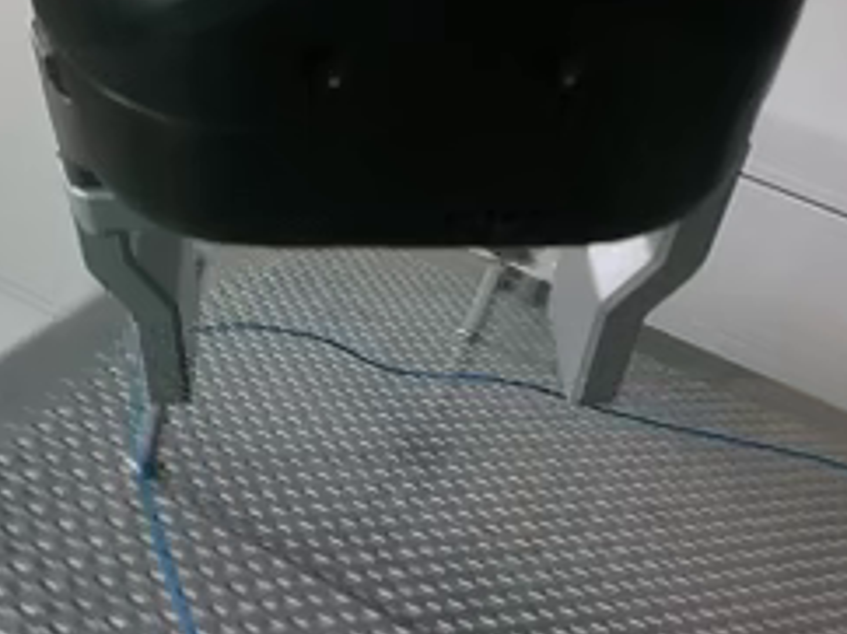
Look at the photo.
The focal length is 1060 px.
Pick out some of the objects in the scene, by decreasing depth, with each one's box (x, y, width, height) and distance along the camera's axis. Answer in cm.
1. small metal rod: [458, 259, 46, 81], 93.1 cm
2. small metal rod: [136, 403, 32, 73], 63.0 cm

